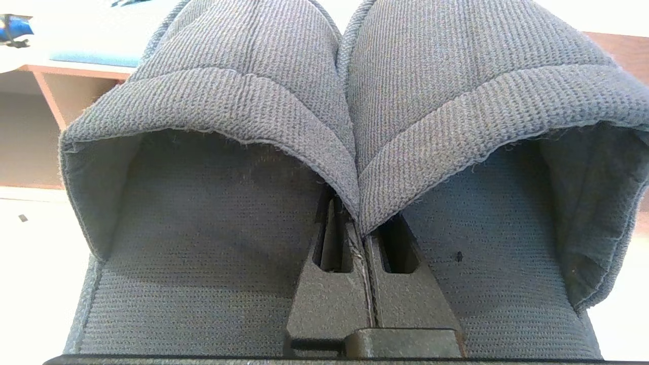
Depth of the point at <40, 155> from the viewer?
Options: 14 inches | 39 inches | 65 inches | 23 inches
39 inches
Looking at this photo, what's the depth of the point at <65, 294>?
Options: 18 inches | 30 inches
30 inches
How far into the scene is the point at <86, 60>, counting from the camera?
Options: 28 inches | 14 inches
28 inches
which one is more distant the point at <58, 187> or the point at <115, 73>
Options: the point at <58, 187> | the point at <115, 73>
the point at <58, 187>
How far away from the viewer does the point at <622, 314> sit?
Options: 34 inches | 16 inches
34 inches
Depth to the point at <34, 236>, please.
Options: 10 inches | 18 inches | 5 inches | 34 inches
34 inches
